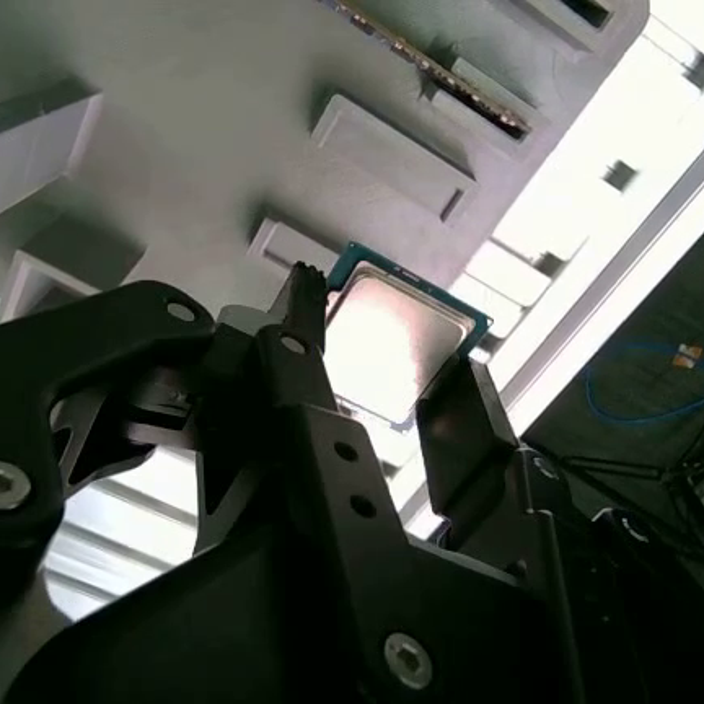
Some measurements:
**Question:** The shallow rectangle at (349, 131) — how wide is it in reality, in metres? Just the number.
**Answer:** 0.017

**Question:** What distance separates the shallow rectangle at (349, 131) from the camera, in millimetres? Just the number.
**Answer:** 212

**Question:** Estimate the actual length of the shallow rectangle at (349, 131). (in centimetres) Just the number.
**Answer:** 5.7

